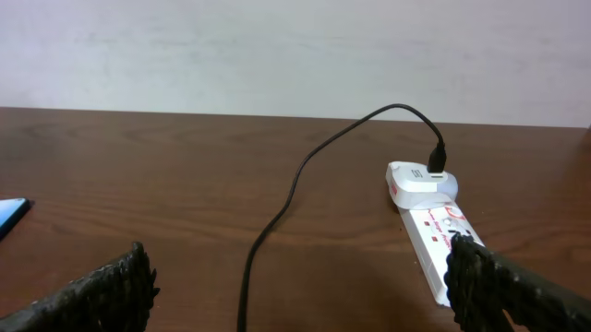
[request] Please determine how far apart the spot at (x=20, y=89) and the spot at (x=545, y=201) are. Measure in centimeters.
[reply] Estimated: 95.2cm.
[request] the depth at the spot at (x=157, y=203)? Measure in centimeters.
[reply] 38.0cm or so.
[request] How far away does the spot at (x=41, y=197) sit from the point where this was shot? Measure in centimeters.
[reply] Its depth is about 38.7cm.
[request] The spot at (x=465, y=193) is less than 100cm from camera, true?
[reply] yes
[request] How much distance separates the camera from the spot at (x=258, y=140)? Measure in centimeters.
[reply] It's roughly 53.0cm from the lens.
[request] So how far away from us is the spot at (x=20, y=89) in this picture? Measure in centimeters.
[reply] Close to 61.9cm.
